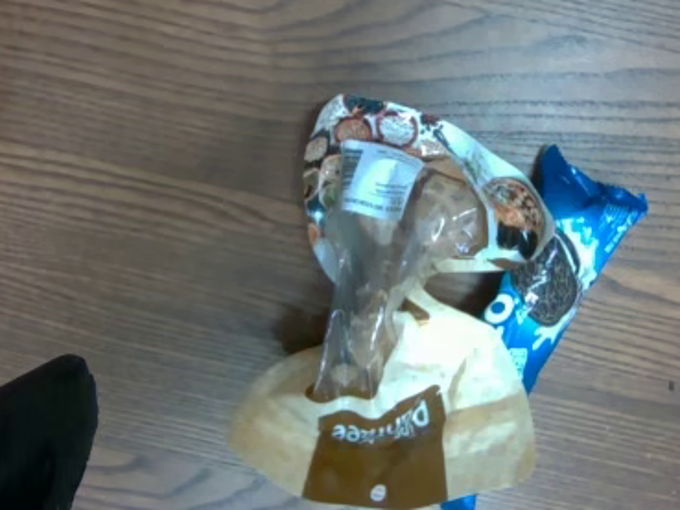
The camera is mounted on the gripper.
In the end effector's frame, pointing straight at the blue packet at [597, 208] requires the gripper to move down.
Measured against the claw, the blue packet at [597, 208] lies right.
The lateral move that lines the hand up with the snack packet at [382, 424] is 0.009 m left.
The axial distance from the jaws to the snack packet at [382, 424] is 0.138 m.
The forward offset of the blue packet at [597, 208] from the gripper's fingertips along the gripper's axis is 0.192 m.
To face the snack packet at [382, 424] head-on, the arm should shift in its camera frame down.
